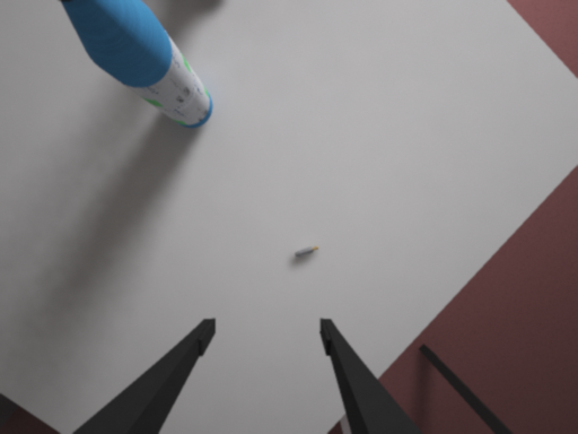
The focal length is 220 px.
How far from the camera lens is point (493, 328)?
1.412 m

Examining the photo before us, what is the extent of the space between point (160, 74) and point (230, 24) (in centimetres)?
19.6

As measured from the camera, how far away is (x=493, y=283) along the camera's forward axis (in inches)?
54.46

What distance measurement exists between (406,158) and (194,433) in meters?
0.596

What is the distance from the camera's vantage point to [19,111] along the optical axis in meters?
0.329

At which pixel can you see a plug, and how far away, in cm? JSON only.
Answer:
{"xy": [306, 251], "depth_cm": 35.3}

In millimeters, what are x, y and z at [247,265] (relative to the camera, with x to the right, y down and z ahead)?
(-68, 79, 363)

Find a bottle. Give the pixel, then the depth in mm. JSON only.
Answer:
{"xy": [140, 57], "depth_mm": 185}

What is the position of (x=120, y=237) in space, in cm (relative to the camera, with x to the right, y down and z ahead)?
(-27.0, 3.3, 35.1)

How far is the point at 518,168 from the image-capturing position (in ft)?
1.194

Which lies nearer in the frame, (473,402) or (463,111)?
(463,111)

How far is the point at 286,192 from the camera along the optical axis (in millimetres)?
354

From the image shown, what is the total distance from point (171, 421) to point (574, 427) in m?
2.661

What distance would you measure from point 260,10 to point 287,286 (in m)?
0.429

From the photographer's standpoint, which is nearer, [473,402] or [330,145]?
[330,145]

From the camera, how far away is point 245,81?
13.24 inches

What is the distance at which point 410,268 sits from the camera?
0.373 meters

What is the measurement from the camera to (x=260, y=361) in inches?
14.91
